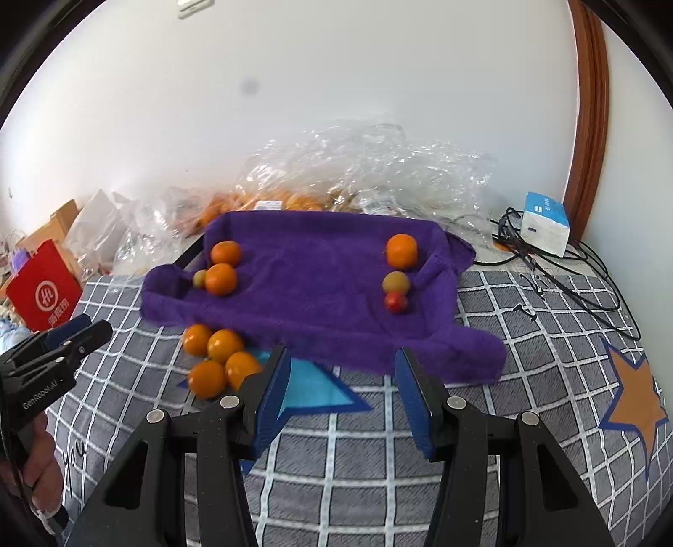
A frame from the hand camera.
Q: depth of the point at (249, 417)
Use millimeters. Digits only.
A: 68
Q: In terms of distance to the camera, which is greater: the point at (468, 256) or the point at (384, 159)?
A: point at (384, 159)
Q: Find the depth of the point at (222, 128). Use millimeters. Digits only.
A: 409
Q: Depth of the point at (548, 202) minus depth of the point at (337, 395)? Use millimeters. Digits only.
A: 151
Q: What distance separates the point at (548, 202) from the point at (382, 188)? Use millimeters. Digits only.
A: 317
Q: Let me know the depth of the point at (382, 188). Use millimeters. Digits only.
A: 377
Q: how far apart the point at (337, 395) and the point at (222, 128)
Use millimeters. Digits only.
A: 512
